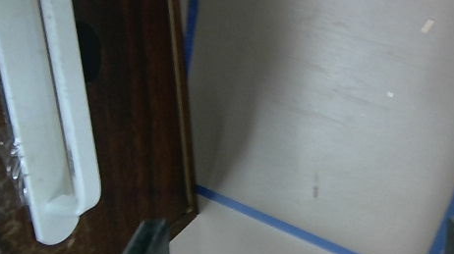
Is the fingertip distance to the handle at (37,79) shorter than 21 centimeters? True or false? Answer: True
